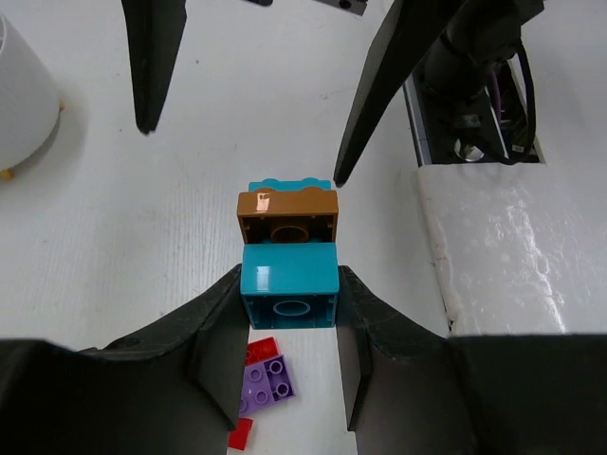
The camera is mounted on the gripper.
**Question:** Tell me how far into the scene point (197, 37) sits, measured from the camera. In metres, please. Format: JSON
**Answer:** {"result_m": 0.422}

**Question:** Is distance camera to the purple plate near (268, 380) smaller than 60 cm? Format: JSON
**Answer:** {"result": true}

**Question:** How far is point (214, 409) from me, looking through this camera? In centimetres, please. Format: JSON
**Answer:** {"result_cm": 8.9}

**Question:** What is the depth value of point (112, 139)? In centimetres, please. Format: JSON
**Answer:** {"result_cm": 37.0}

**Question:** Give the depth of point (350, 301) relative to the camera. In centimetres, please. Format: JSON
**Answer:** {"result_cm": 10.2}

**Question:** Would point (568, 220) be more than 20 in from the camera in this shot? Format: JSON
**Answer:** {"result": false}

